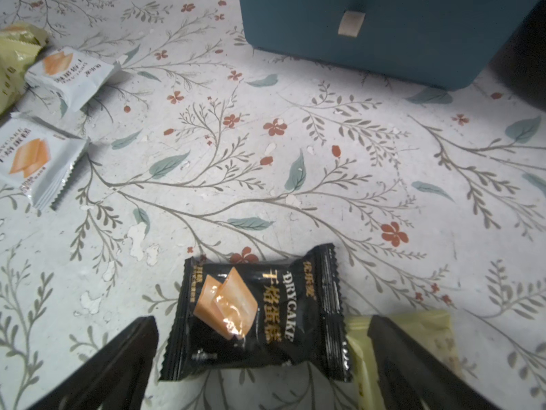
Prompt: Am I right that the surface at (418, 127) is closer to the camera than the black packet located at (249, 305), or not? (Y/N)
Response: N

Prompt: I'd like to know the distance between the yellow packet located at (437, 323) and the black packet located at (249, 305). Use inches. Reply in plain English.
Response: The distance separating the yellow packet located at (437, 323) and the black packet located at (249, 305) is roughly 3.4 inches.

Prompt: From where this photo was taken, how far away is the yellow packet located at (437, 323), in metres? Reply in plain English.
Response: The yellow packet located at (437, 323) has a depth from the camera of 0.109 metres.

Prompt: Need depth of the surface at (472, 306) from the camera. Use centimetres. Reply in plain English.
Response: The surface at (472, 306) lies at roughly 12.3 centimetres from the camera.

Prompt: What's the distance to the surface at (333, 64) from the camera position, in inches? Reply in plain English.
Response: The depth of the surface at (333, 64) is 8.0 inches.

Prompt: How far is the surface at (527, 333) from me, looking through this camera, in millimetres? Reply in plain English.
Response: In this image, the depth of the surface at (527, 333) is roughly 117 millimetres.

